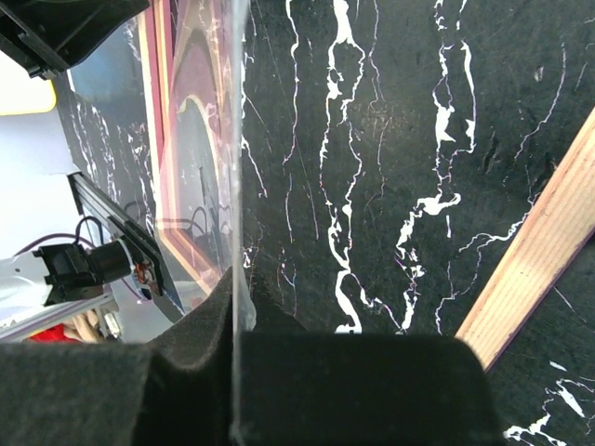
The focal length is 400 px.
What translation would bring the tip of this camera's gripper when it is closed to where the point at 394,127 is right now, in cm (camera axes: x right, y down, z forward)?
(6.7, -6.6, 5.3)

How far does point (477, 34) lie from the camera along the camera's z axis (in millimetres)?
160

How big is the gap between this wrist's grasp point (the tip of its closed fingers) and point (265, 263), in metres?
0.191

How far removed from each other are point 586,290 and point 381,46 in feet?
0.435

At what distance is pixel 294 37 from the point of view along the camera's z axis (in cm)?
22.9

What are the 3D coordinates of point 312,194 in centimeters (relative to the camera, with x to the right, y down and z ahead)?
(0.9, -1.8, 26.3)

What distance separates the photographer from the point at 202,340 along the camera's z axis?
7.7 centimetres

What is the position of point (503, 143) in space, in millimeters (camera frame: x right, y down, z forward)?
(81, -32, 166)

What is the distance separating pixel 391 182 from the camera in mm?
213

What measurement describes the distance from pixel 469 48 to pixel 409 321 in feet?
0.478

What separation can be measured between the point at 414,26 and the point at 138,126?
0.344 metres

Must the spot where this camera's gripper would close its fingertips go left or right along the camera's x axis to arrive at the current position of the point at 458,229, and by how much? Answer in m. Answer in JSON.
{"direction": "right", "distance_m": 0.095}

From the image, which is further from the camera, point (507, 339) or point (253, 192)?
point (253, 192)

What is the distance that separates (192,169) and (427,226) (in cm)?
24.6

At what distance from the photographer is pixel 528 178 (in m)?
0.165

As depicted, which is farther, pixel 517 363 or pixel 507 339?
pixel 517 363

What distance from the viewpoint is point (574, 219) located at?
141mm

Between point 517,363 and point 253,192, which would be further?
point 253,192

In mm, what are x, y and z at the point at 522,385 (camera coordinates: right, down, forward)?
(106, 77, 198)

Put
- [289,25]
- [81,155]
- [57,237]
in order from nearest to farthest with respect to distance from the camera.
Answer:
[289,25]
[81,155]
[57,237]

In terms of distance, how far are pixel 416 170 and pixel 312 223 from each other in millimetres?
91

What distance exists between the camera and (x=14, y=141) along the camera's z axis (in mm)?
735

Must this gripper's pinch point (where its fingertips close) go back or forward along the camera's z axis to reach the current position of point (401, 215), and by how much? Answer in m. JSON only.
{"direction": "forward", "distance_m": 0.069}

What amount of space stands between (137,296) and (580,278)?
71.7 centimetres

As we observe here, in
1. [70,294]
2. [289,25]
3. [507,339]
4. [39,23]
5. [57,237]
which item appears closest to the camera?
[507,339]

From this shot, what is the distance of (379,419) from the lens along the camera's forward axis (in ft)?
0.099

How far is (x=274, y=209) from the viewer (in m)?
0.302
